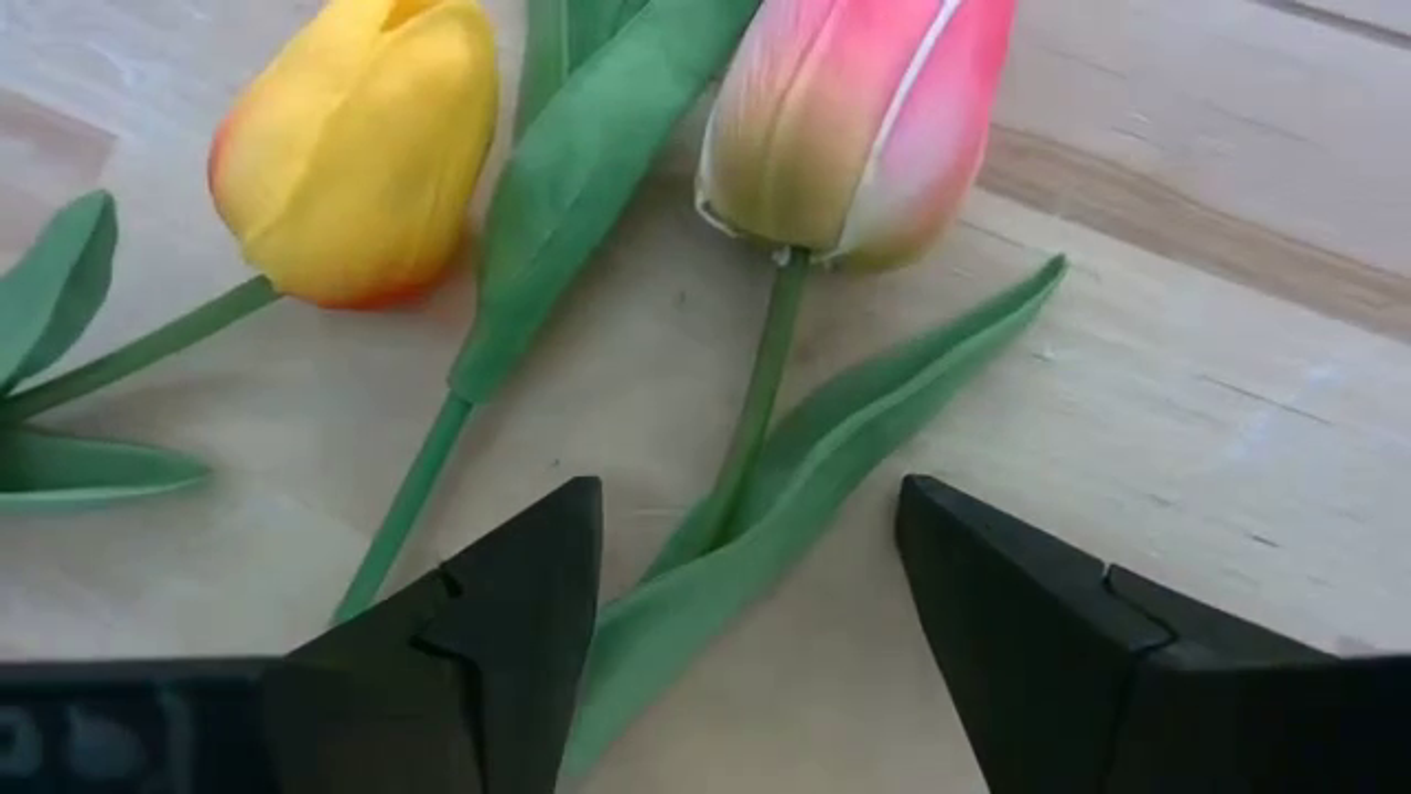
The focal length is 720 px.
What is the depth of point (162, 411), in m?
0.115
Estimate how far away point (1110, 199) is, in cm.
10.8
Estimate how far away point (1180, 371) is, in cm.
10.5
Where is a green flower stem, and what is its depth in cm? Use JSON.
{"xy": [252, 296], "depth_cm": 11.2}
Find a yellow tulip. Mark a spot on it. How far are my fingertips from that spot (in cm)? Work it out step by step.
Where the fingertips would meet: pixel (771, 513), depth ≈ 10.9 cm
Yellow tulip: pixel (356, 135), depth ≈ 9.3 cm
Forward = object depth - fingertip depth = 9.3 - 10.9 = -1.6 cm
Right of the fingertips ≈ -5.6 cm
Down from the fingertips ≈ -5.2 cm
Total distance = sqrt(forward^2 + right^2 + down^2) = sqrt((-1.6)^2 + (-5.6)^2 + (-5.2)^2) = 7.8 cm
